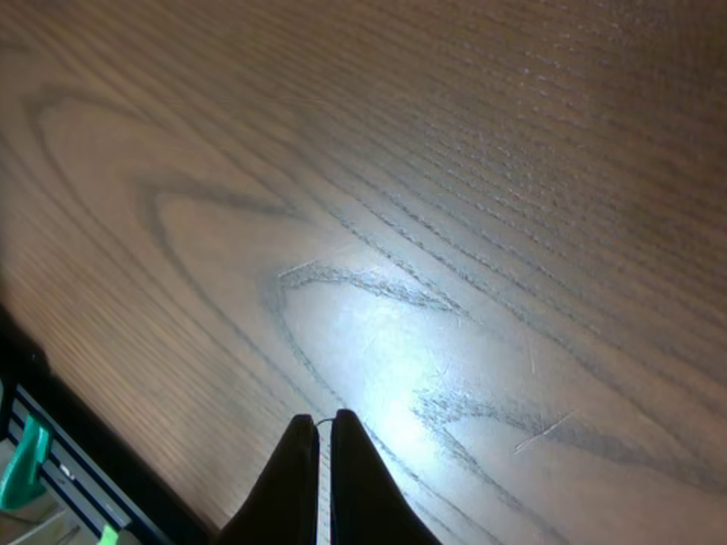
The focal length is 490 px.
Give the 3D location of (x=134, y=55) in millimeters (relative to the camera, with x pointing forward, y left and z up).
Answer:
(251, 122, 116)

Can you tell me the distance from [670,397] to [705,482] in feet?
0.103

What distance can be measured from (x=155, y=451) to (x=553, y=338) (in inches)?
9.63

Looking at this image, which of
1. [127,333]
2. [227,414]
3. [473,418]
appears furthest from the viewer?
[127,333]

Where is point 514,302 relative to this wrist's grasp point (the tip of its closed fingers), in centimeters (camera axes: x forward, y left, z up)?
(10.0, -6.6, 2.3)

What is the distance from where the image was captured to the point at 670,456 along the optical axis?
0.598ft

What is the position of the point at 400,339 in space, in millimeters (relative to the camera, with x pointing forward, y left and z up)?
(217, -16, -29)

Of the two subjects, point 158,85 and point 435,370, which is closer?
point 435,370

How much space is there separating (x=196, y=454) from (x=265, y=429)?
59 millimetres

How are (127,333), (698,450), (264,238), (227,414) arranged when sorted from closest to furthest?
(698,450) < (264,238) < (227,414) < (127,333)

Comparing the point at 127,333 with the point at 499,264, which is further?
the point at 127,333

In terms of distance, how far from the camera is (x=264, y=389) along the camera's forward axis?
9.95 inches

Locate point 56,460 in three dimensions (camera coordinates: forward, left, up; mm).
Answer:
(317, 209, -129)

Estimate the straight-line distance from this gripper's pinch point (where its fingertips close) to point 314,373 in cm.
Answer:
14.5

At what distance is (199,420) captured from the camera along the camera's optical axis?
0.908 feet

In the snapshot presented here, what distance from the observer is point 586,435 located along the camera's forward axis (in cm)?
19.2

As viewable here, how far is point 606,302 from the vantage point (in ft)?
0.596

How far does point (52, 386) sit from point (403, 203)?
291mm

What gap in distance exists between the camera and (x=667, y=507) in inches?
7.30

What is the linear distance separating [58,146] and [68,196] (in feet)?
0.102

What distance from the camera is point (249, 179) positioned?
0.234 m

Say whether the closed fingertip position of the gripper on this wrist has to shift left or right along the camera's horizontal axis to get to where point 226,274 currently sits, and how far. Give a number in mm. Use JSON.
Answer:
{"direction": "left", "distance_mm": 63}

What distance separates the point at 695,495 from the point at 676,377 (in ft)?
0.142

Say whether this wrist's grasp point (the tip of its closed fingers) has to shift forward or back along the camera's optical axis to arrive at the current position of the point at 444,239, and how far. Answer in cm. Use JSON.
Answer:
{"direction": "forward", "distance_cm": 10.7}

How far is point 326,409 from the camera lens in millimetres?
239

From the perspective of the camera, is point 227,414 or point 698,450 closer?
point 698,450

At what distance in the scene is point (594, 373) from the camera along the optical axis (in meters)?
0.187
